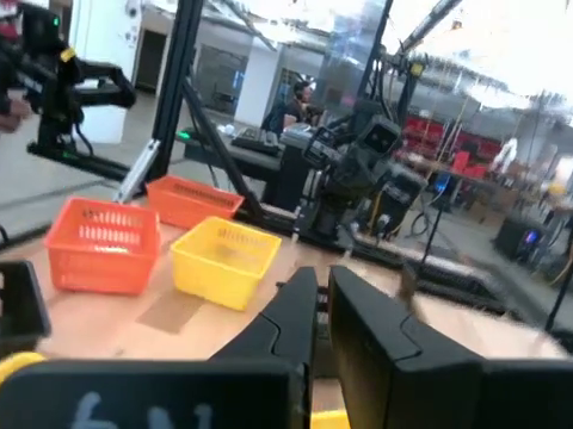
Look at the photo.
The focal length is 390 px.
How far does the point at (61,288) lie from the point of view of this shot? 43.0 cm, roughly.
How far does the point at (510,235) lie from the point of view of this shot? 364.2 cm, roughly.
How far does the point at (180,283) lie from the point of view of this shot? 48.4 cm, roughly.
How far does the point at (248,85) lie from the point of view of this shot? 355.8 cm, roughly.
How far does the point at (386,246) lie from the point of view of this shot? 84.0 cm, roughly.
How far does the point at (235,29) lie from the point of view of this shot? 343.5 cm, roughly.
